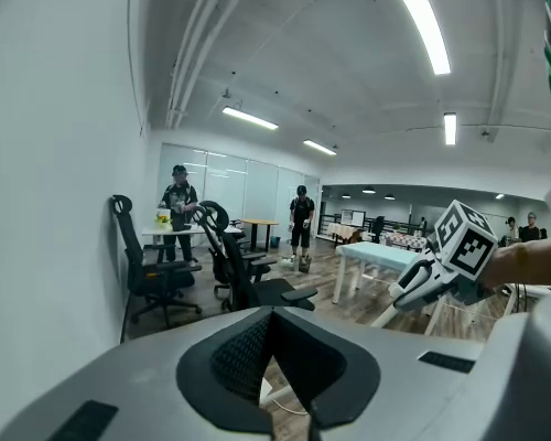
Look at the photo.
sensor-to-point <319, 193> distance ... 5.73 meters
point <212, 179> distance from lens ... 3.61 meters
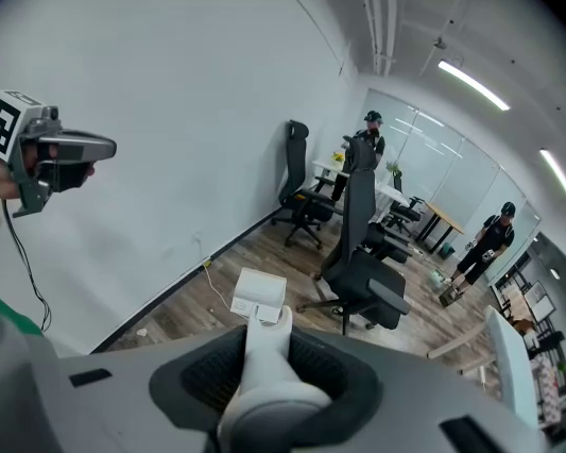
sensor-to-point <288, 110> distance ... 1.26 meters
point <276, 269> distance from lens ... 1.37 meters
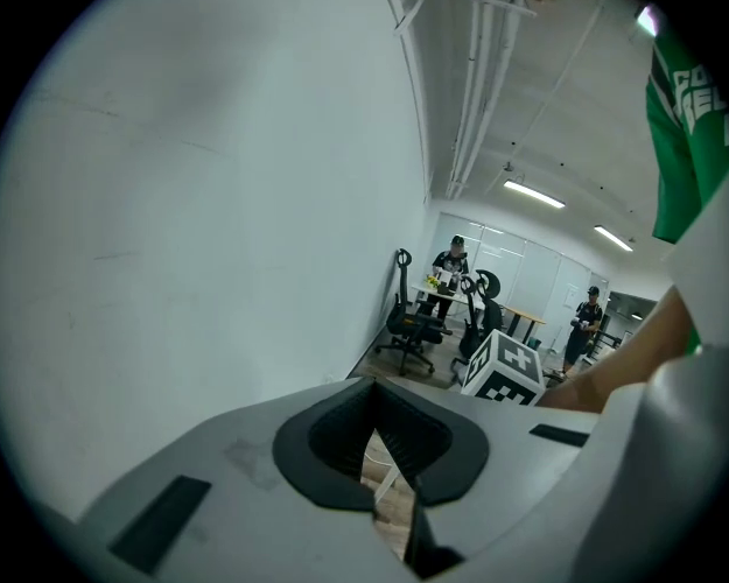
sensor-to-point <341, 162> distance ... 0.46 meters
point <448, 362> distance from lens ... 1.92 meters
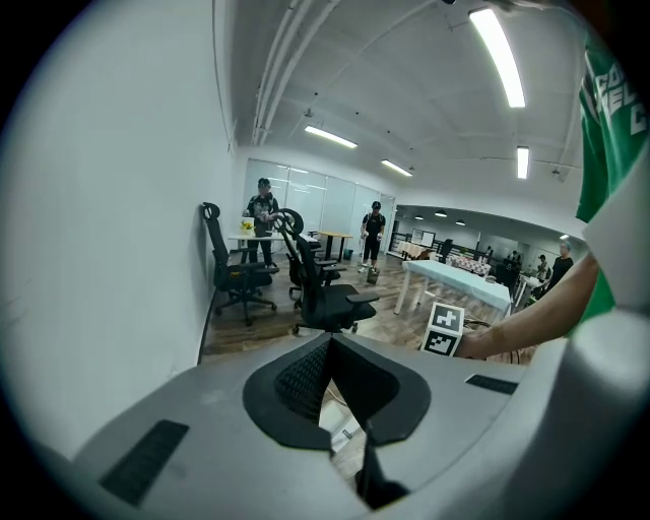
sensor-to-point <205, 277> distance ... 1.29 meters
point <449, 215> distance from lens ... 4.12 meters
